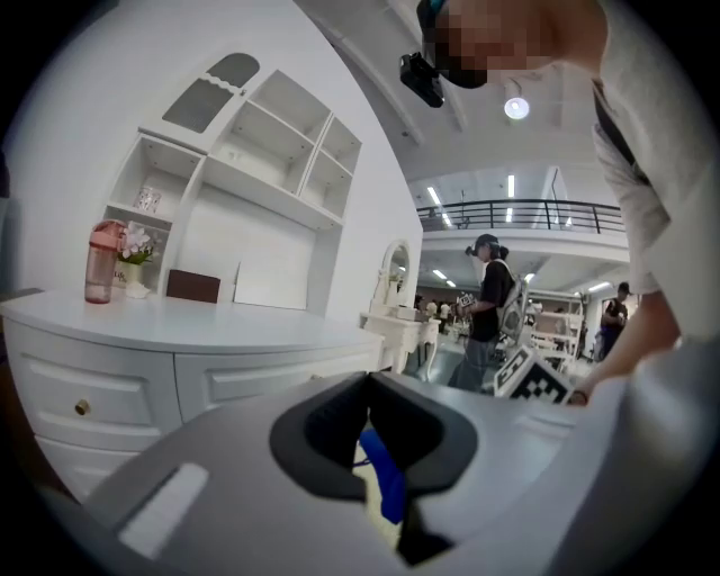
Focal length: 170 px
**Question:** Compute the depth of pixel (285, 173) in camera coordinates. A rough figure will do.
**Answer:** 32 inches

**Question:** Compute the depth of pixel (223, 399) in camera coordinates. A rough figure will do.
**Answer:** 9 inches

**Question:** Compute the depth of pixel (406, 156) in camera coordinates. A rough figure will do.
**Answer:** 169 inches

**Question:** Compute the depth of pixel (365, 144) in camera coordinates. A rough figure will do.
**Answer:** 49 inches

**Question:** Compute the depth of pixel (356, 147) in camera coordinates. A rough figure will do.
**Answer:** 38 inches

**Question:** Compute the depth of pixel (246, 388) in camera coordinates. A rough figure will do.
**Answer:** 11 inches

